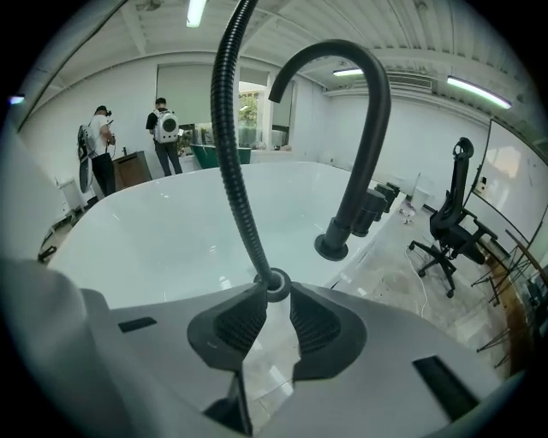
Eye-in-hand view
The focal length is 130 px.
1. Distance of the bathtub at (170, 222) from the lens in m? Round it.
0.6
2. How far back is the spot at pixel (182, 170) relative to the spot at pixel (277, 204), as seen by the camera in m? Round it.
1.5
3. Depth to the spot at pixel (232, 245), please. (Unit: m) Round it.
0.8
4. The spot at pixel (344, 139) is how far from the camera in m? Round it.
3.4
